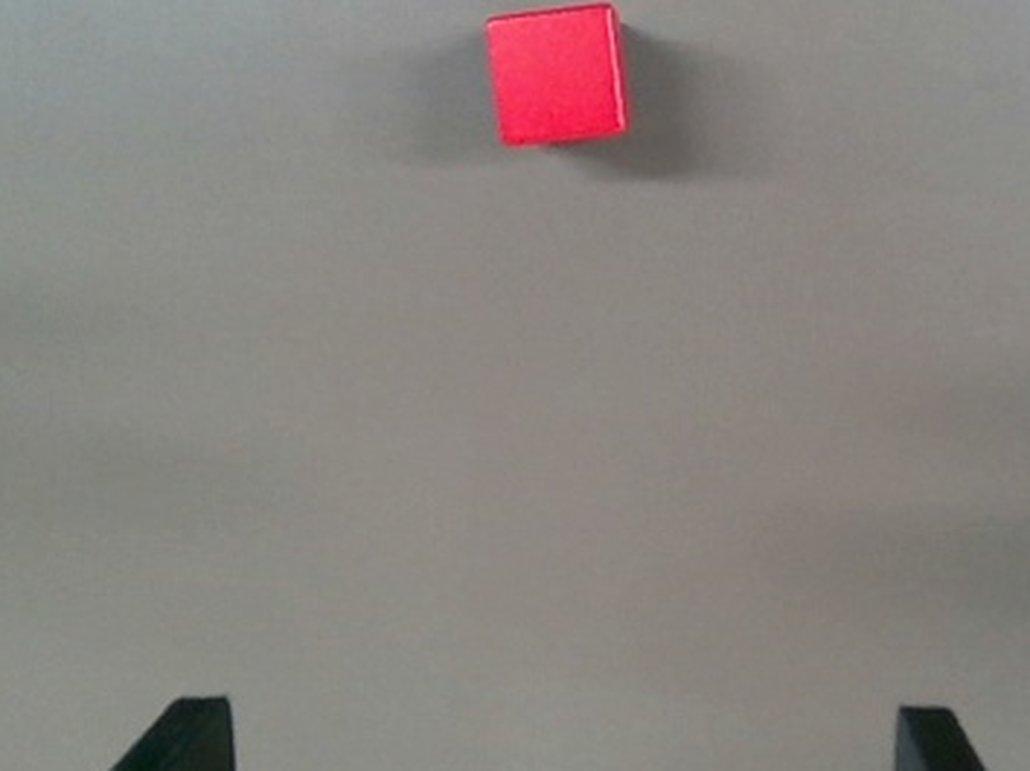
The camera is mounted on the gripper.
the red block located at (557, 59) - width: 0.050m.
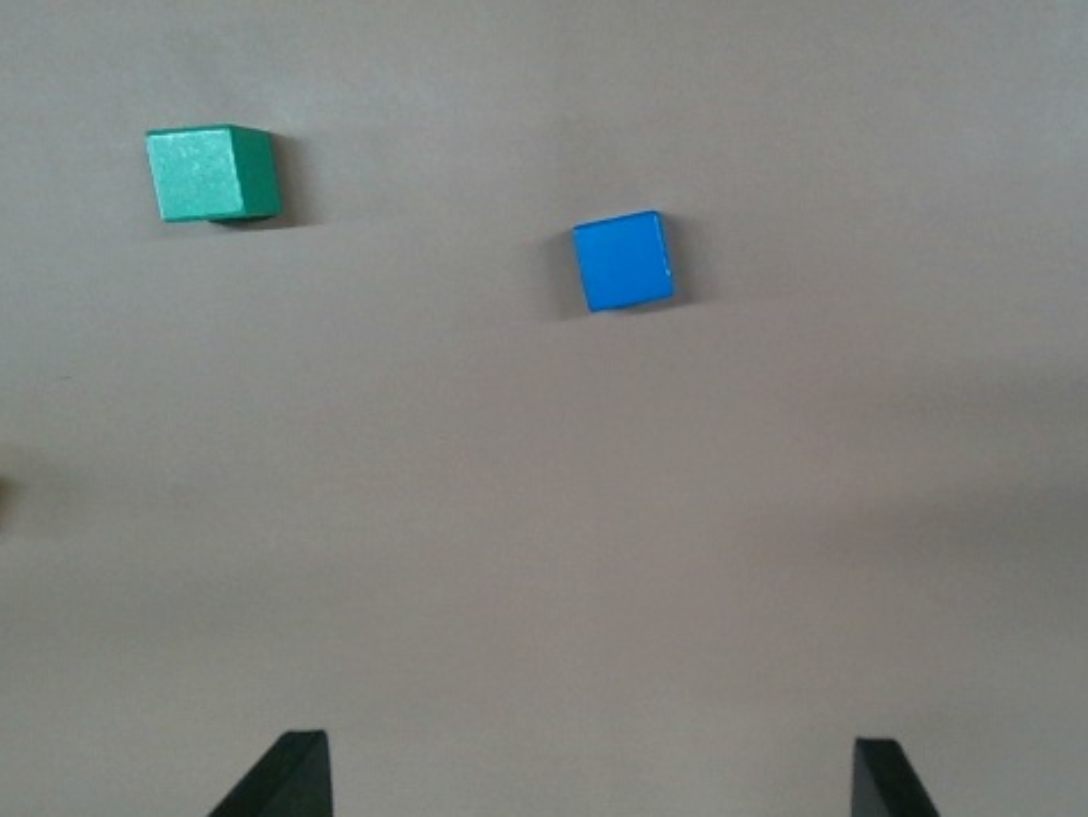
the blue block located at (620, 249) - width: 0.048m.
